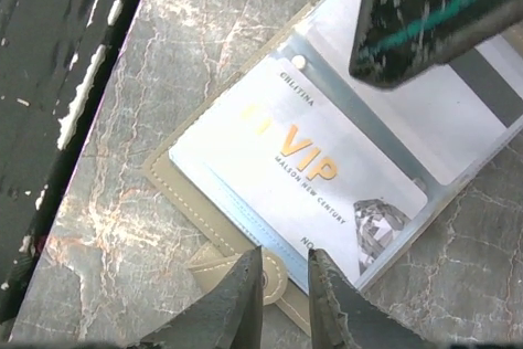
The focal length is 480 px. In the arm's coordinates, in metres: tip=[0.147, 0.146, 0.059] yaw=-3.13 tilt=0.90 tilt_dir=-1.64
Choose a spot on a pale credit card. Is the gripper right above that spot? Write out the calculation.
Pale credit card: pixel (274, 139)
Where the gripper would land: (275, 247)
Error right in the image ≈ -0.001 m
Error up in the image ≈ 0.043 m
Image right, in the arm's axes = (cos(yaw), sin(yaw)) = (cos(-3.13), sin(-3.13)) = (-1.000, -0.012)
Image up, in the arm's axes = (-sin(yaw), cos(yaw)) = (0.012, -1.000)
Move = error right * image right + error up * image up = -0.001 * (-1.000, -0.012) + 0.043 * (0.012, -1.000) = (0.002, -0.043) m
Target = tip + move = (0.147, 0.146) + (0.002, -0.043) = (0.149, 0.103) m
Length of the move = sqrt(0.002^2 + (-0.043)^2) = 0.043 m
Lined up (within 0.02 m)? 0.043 >= 0.02, so no
